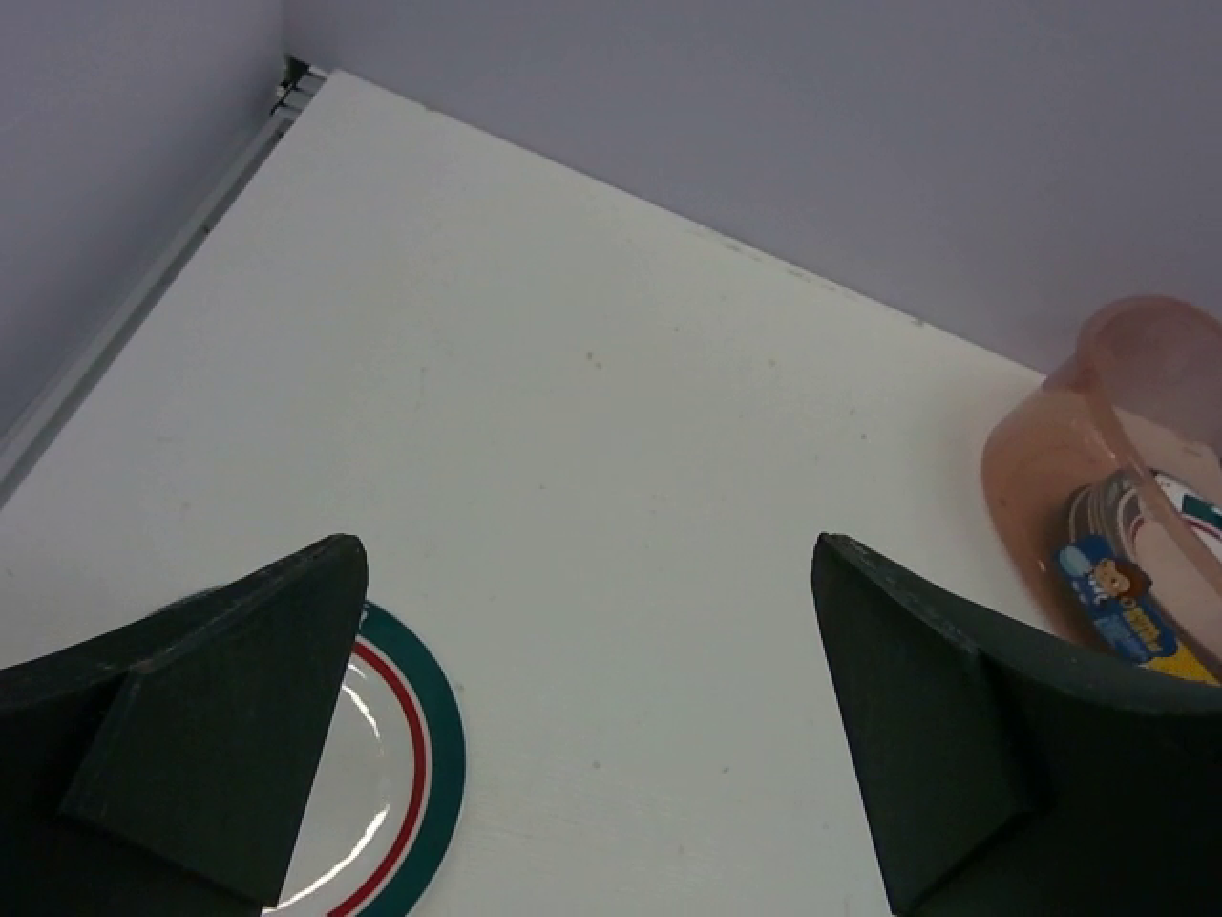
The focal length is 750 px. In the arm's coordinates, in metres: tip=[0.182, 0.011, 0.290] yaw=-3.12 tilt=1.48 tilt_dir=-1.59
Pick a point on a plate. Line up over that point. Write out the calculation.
Plate: at (379, 822)
Where the gripper would land: (406, 802)
Gap right in the picture ≈ -0.012 m
Gap up in the picture ≈ -0.010 m
Picture right, in the arm's axes = (cos(yaw), sin(yaw)) = (cos(-3.12), sin(-3.12)) = (-1.000, -0.022)
Picture up, in the arm's axes = (-sin(yaw), cos(yaw)) = (0.022, -1.000)
Move = gap right × picture right + gap up × picture up = -0.012 × (-1.000, -0.022) + (-0.010) × (0.022, -1.000) = (0.012, 0.010) m
Goal = tip + move = (0.182, 0.011) + (0.012, 0.010) = (0.194, 0.021) m
Length of the move = √(0.012² + 0.010²) = 0.016 m
Lined up before moving (within 0.02 m)? 0.016 < 0.02, so yes
